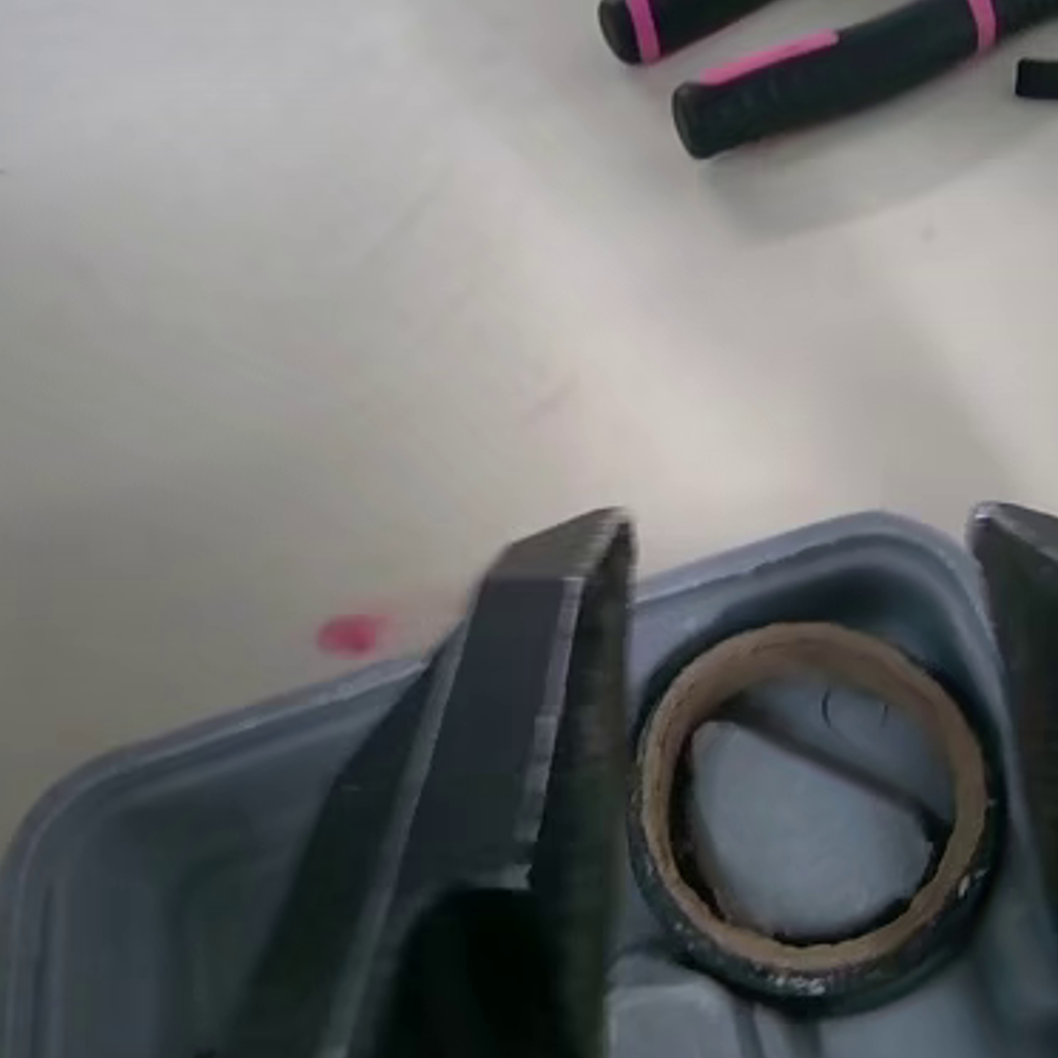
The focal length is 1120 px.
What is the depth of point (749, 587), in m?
0.132
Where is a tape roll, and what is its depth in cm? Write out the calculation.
Pixel: (854, 974)
Edge pixels: (673, 680), (946, 953)
Size in pixels = sqrt((946 - 673)^2 + (953 - 680)^2) = 386 px
True size ≈ 4.1 cm
Distance from the camera = focal length * true size / size in pixels = 1120 * 4.1 / 386 = 11.9 cm
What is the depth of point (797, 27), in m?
0.217
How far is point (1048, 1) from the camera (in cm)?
19.6
